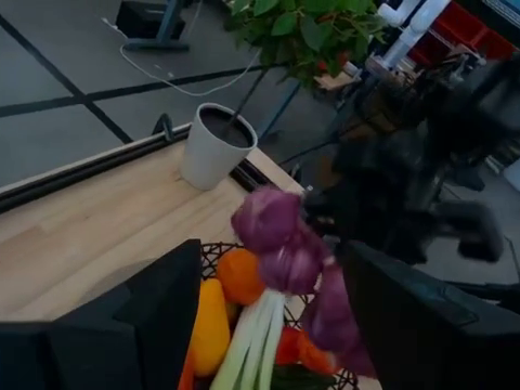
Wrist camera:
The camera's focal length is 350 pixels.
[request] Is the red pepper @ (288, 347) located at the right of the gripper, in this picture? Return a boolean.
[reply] True
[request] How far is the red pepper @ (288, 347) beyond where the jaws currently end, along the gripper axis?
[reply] Roughly 11.1 in.
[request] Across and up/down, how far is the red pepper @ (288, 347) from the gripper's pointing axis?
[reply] Right: 1.8 in, down: 11.7 in.
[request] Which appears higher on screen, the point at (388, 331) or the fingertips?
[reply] The fingertips.
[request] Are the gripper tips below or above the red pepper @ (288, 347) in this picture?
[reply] Above.
